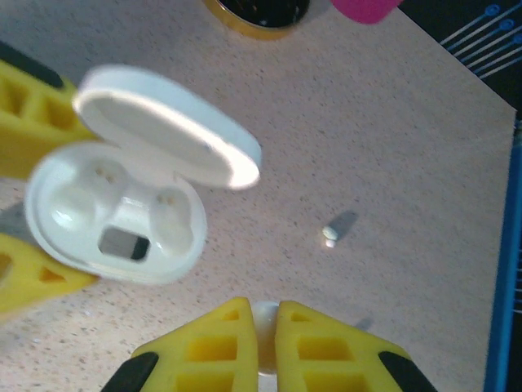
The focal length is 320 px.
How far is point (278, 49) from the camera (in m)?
0.41
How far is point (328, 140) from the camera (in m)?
0.42
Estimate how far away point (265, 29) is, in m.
0.38
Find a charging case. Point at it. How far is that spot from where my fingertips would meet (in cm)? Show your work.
Where the fingertips would meet: pixel (266, 318), depth ~ 9.3 cm
Charging case: pixel (122, 185), depth ~ 10.0 cm
Forward = object depth - fingertip depth = 10.0 - 9.3 = 0.7 cm
Right of the fingertips ~ -4.5 cm
Down from the fingertips ~ -3.9 cm
Distance = sqrt(forward**2 + right**2 + down**2) = sqrt(0.7**2 + (-4.5)**2 + (-3.9)**2) = 6.0 cm
